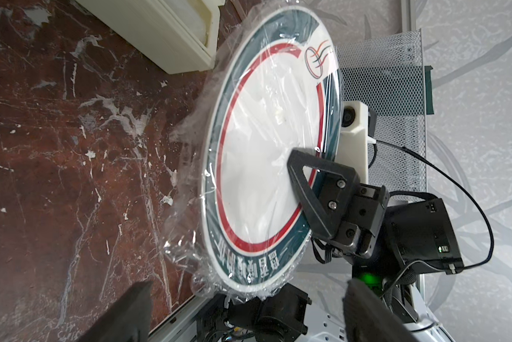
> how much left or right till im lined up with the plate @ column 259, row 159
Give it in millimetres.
9 mm to the right
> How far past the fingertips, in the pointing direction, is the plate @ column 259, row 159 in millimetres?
90 mm
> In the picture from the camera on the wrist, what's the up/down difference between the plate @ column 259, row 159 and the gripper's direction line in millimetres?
3 mm up
